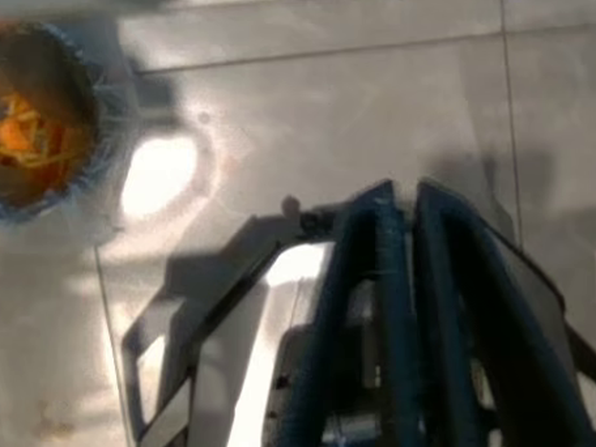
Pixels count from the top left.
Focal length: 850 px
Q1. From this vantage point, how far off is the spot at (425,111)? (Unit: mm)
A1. 1180

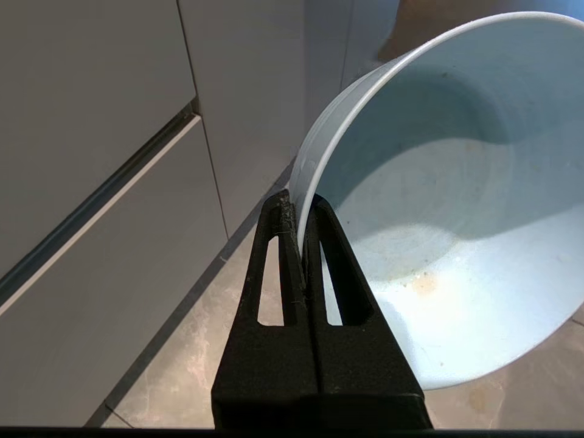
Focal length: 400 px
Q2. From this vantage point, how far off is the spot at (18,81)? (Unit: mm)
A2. 282

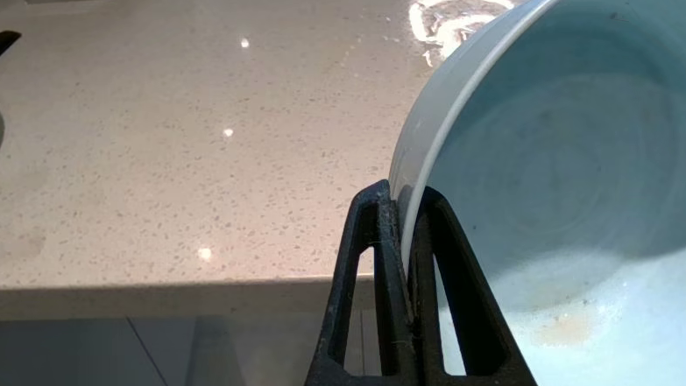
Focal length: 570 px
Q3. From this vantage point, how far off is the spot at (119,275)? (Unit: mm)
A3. 356

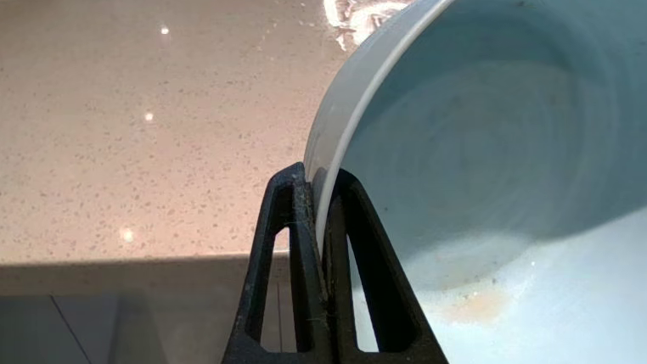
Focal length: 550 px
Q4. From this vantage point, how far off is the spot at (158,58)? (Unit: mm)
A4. 497

